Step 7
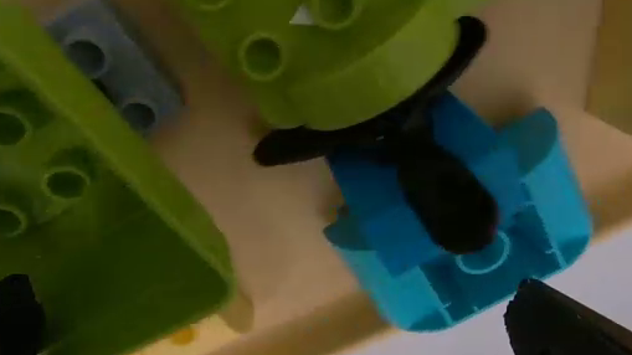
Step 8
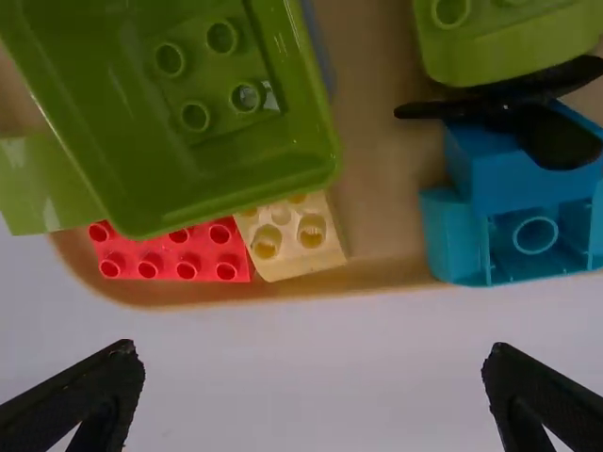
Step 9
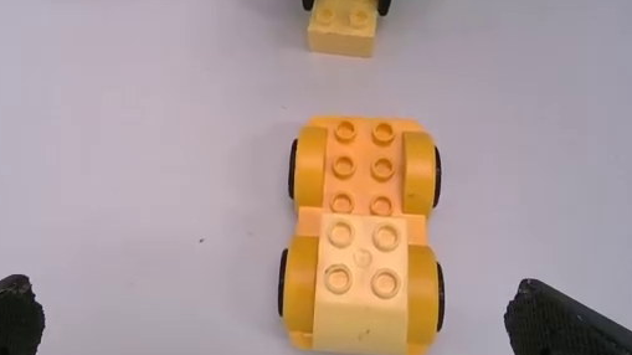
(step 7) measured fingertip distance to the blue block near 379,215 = 2.7 cm
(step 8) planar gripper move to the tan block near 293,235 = 0.6 cm left; 1.4 cm up
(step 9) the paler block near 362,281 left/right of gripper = right
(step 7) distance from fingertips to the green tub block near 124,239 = 3.5 cm
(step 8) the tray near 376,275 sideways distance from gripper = 2.6 cm right
